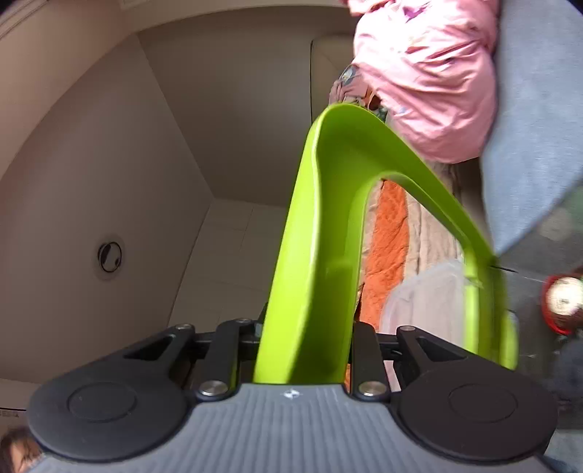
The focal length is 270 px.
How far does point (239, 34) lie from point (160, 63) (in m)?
0.85

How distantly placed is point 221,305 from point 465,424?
327.4 cm

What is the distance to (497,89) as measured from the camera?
0.42 meters

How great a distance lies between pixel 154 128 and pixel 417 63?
2.55m

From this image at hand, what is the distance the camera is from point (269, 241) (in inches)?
137.72

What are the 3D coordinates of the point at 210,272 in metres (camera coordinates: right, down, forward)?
(-1.054, 0.297, 3.276)

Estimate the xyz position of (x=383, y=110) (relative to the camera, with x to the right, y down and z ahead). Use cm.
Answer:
(54.0, -84.7, 142.7)

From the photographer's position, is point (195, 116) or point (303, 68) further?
point (195, 116)

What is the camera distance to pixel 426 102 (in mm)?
500

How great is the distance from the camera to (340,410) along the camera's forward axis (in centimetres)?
5.3

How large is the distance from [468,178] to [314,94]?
1.50 metres

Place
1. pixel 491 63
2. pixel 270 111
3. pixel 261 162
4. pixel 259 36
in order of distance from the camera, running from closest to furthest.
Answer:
pixel 491 63 → pixel 259 36 → pixel 270 111 → pixel 261 162

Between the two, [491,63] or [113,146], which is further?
[113,146]

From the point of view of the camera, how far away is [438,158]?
2.050 feet

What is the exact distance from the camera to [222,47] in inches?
65.71

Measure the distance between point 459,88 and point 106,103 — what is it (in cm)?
233.1

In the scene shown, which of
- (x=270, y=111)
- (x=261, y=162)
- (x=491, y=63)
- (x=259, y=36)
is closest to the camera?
(x=491, y=63)

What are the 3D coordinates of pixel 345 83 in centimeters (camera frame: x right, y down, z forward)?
(33.0, -108.3, 151.1)

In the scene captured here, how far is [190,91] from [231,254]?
6.665 ft

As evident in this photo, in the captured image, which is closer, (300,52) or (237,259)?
(300,52)

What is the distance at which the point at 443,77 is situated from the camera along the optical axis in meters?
0.39

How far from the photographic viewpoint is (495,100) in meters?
0.41

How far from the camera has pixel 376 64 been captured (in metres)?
0.55
